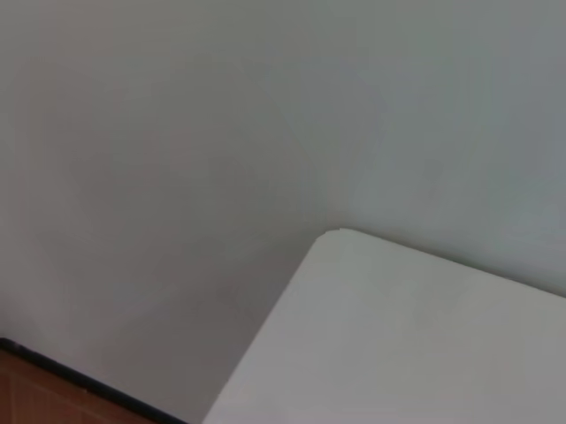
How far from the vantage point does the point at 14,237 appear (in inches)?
31.10

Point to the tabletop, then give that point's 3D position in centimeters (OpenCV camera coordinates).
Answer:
(424, 336), at (10.6, 8.8, 39.0)

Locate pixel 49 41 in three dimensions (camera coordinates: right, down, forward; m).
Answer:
(-0.199, -0.151, 0.475)

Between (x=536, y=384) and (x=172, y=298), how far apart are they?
0.476 m

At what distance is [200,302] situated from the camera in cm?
69.7

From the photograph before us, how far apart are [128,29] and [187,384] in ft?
2.190

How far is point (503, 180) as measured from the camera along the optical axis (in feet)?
1.267

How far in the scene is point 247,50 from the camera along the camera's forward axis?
0.397 m

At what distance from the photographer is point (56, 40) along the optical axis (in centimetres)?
47.0

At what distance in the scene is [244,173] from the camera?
1.607 ft

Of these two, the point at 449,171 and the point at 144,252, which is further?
the point at 144,252

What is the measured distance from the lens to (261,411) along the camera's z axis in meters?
0.354

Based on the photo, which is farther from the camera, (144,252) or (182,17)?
(144,252)

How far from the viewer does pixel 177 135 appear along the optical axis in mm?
490

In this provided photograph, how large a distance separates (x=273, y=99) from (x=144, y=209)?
245mm

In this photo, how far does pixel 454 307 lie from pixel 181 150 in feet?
0.899

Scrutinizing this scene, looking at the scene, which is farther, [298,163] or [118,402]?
[118,402]

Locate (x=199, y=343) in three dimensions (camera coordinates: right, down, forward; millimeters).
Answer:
(-113, 188, 787)
